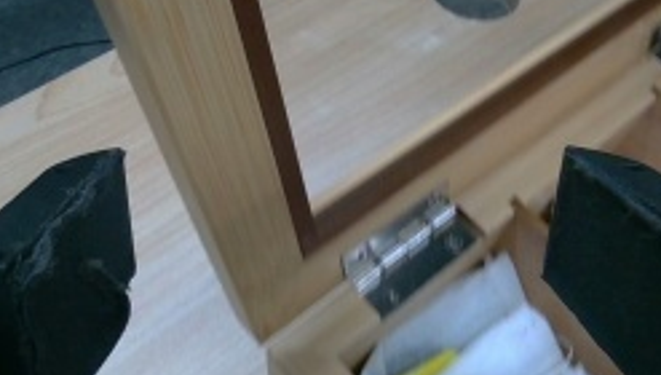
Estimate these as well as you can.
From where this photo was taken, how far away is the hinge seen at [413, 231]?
About 15.6 cm
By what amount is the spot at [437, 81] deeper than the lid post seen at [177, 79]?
About 19.6 cm
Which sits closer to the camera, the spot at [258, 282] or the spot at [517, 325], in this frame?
The spot at [258, 282]
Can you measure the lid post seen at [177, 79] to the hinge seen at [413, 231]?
About 8.3 cm
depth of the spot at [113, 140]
About 26.0 cm
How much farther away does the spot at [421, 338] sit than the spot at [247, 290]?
About 3.7 cm
